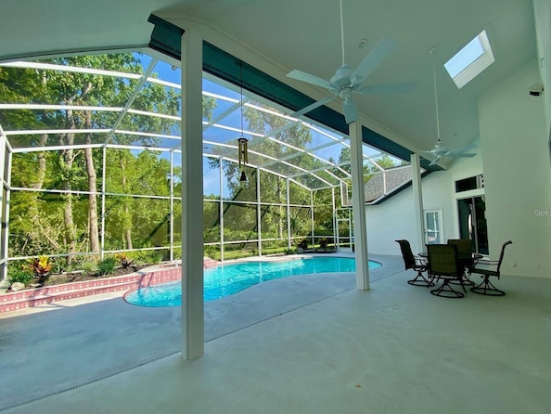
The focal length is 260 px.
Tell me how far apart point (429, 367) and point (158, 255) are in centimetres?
837

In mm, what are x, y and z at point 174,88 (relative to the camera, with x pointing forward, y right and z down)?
(4953, -1937, -2266)

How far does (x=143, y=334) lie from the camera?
3404 millimetres

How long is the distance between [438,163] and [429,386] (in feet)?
31.1

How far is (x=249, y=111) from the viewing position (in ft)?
19.1

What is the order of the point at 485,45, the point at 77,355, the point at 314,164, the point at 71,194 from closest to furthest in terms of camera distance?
the point at 77,355 < the point at 485,45 < the point at 71,194 < the point at 314,164

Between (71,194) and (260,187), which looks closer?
(71,194)

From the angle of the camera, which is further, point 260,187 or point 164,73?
point 260,187

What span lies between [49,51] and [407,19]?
4641mm

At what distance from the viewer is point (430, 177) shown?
10920mm

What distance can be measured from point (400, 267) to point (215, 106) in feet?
23.4

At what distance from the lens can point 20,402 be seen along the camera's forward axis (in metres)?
2.05

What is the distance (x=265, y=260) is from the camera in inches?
426

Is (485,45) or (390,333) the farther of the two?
(485,45)

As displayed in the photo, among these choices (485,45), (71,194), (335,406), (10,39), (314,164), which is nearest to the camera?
(335,406)

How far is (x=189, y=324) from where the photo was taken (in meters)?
2.66

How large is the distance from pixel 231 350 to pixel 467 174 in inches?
414

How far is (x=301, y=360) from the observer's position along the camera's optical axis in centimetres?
254

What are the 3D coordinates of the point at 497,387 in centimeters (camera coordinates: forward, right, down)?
(208, 181, 148)

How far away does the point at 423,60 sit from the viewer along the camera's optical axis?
4.75 m

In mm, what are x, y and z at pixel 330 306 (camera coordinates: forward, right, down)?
(4251, 918, 1669)

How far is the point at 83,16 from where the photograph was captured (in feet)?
7.80

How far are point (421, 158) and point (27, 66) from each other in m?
10.0
